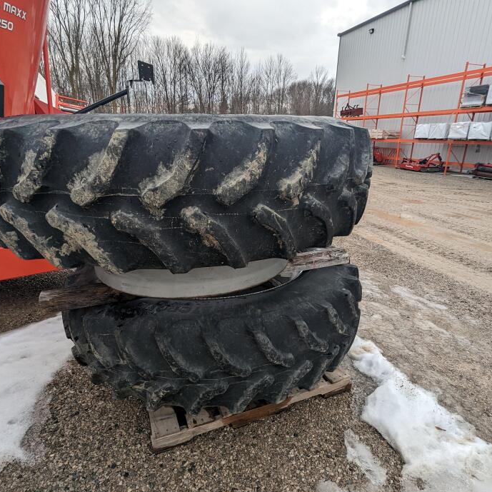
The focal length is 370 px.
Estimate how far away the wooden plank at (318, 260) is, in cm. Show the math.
Opposite edges: (279, 275), (349, 255)
Real size ≈ 37.6 cm
Size in the image = √((349 − 279)² + (275 − 255)²) = 73 px
Depth = focal length × real size / size in the image = 370 × 37.6 / 73 = 190.6 cm
